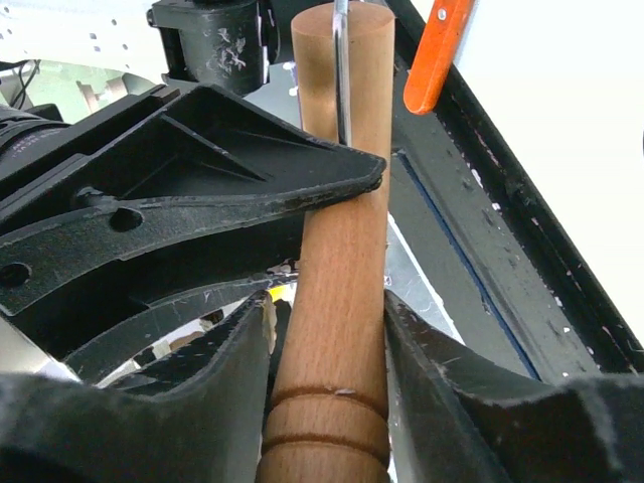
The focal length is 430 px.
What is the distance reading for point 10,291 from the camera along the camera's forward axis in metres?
0.12

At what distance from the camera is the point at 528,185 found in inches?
11.33

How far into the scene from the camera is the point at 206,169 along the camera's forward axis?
150 mm

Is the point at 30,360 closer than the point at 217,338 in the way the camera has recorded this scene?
No

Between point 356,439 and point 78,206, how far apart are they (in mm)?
104

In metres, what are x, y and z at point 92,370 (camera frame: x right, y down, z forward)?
(-0.081, 0.046, 0.152)

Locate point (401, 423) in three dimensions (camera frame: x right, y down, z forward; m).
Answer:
(0.019, 0.044, 0.103)

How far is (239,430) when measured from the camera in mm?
94

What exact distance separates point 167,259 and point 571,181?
0.739ft

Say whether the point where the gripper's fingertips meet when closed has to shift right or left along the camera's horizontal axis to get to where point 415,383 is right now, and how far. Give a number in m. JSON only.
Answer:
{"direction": "right", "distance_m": 0.018}

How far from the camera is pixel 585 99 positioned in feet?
0.74

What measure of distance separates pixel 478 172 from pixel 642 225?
4.36 inches

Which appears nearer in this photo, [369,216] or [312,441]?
[312,441]

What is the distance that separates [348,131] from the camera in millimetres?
164

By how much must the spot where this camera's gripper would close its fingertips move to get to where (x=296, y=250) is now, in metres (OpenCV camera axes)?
(-0.010, -0.015, 0.013)

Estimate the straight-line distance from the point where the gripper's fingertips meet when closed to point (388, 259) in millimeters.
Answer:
314

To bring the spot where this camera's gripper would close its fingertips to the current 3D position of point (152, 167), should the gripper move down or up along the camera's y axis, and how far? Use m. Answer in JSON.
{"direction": "up", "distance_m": 0.043}

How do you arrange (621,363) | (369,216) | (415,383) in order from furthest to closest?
(621,363) → (369,216) → (415,383)

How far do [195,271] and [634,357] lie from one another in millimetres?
269

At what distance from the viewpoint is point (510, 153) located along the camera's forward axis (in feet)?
0.96

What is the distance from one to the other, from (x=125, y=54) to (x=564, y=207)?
0.35 metres

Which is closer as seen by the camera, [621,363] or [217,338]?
[217,338]

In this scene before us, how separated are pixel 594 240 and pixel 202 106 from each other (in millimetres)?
230

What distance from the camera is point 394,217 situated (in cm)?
41.7

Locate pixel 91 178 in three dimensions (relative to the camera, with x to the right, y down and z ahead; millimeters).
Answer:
(-71, -19, 134)

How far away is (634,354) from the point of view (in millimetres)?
263

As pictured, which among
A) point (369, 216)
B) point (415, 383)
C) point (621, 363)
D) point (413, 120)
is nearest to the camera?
point (415, 383)
